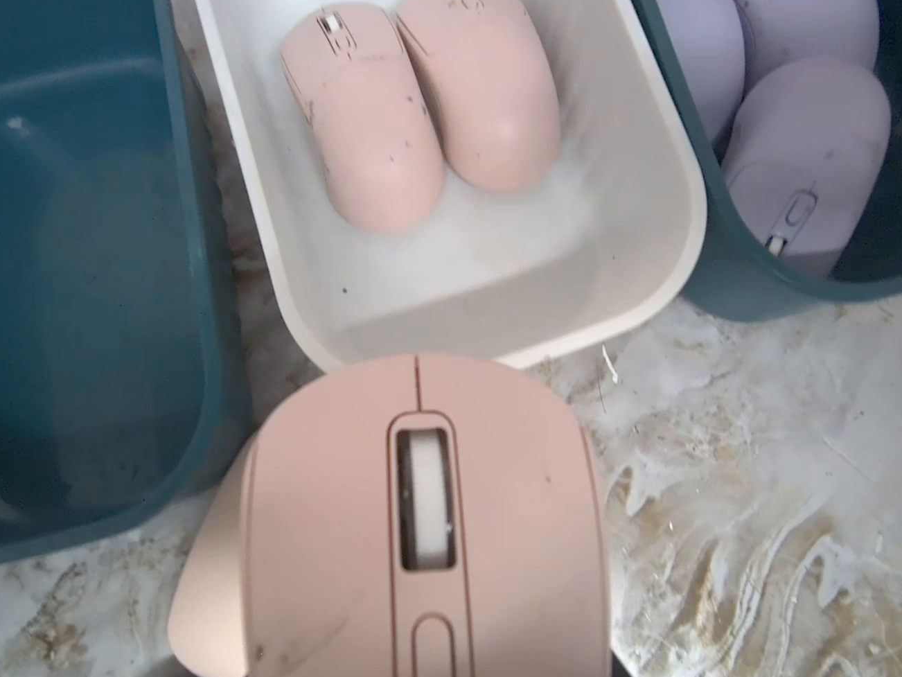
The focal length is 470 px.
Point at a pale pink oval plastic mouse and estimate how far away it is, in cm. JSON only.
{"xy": [463, 21], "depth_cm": 20.6}
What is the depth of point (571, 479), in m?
0.07
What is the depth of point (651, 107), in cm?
17.1
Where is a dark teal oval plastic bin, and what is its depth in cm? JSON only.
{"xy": [7, 385], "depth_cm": 22.1}
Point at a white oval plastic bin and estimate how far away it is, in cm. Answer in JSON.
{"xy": [542, 270], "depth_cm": 22.4}
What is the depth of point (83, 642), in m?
0.21
